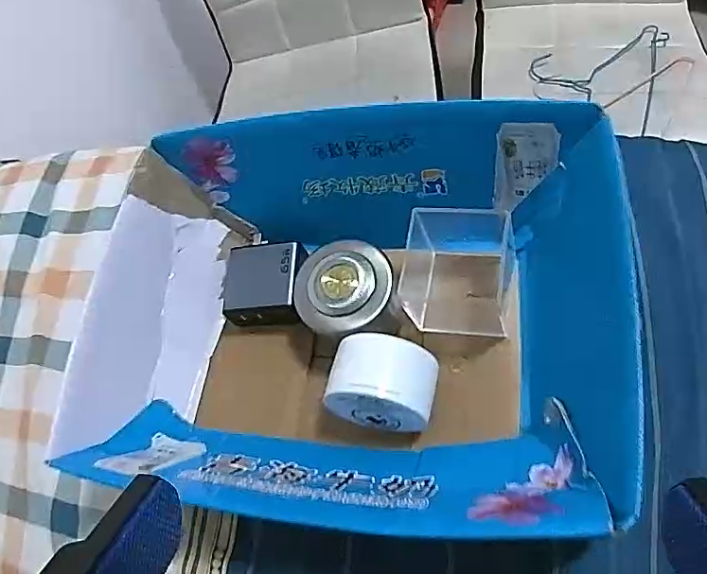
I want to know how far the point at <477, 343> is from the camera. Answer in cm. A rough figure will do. That's 40 centimeters.
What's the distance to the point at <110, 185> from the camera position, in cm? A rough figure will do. Somewhere near 59 centimeters.
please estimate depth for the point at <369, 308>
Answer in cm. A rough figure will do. 39 centimeters, roughly.
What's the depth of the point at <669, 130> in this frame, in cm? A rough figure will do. That's 77 centimeters.
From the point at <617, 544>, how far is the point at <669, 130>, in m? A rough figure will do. About 0.68 meters apart.
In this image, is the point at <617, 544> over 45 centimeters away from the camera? no
